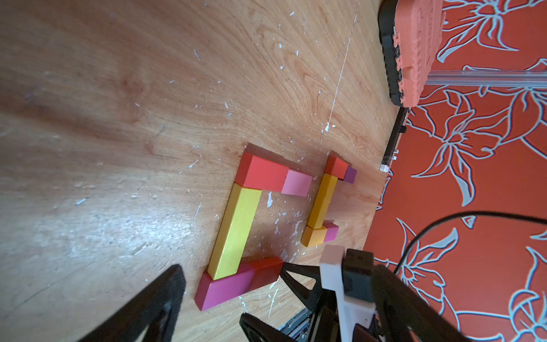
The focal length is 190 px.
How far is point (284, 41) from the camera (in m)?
0.19
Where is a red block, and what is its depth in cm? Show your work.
Position in the image: (261, 173)
Edges: (257, 188), (266, 159)
Size in the image = √((266 − 257)² + (188 − 159)²) = 30 px
Physical size ≈ 2.9 cm
Distance from the camera = focal length × physical size ÷ size in the image = 190 × 2.9 ÷ 30 = 18.4 cm
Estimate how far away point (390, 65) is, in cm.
38.6
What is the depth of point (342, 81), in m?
0.29
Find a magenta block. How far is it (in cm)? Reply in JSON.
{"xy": [352, 172], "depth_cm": 38.4}
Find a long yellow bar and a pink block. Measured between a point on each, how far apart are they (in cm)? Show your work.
Long yellow bar: pixel (244, 198), depth ≈ 18.6 cm
Pink block: pixel (297, 184), depth ≈ 24.7 cm
Difference in the image plane ≈ 5.9 cm
Depth difference = 24.7 − 18.6 = 6.1 cm
Total distance = √(difference in the image plane² + depth difference²) = √(5.9² + 6.1²) = 8.5 cm
